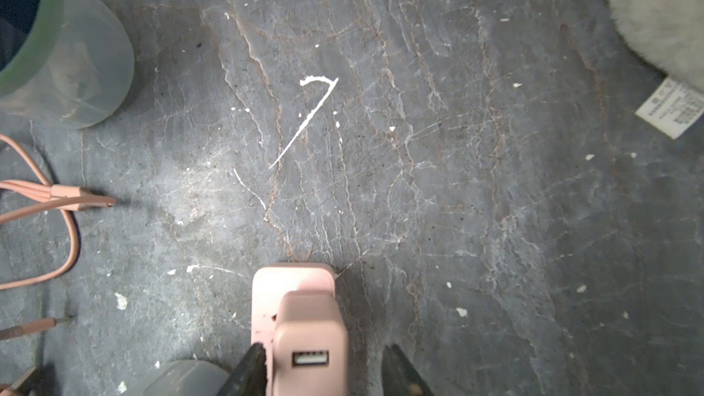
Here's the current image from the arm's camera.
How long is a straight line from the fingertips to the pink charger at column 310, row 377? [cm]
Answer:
Around 1.6 centimetres
